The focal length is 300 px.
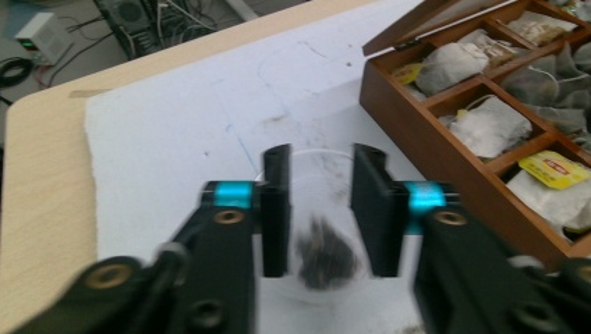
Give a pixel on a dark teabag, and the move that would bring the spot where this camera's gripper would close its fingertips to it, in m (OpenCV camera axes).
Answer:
(324,259), offset (0.010, 0.055, 0.091)

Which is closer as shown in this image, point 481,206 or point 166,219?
point 481,206

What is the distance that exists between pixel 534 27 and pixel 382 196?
0.302 m

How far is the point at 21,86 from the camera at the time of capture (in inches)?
54.91

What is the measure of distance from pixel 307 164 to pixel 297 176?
1.3cm

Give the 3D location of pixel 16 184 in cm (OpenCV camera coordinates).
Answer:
(-27.4, 1.7, 29.4)

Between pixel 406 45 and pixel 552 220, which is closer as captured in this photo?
pixel 552 220

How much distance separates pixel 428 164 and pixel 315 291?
129 mm

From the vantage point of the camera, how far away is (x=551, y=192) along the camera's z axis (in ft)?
0.585

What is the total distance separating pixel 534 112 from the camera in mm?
218

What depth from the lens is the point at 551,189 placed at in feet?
0.587

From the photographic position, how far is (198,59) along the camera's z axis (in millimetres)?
369

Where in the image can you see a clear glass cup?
(317,241)

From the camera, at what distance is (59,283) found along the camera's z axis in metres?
0.234

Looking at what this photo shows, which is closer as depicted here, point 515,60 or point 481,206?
point 481,206

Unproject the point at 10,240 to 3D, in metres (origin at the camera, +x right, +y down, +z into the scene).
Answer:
(-0.248, 0.064, 0.262)

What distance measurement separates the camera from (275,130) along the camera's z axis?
287mm

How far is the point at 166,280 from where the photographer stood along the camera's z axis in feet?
0.200

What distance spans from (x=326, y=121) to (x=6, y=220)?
0.306 meters
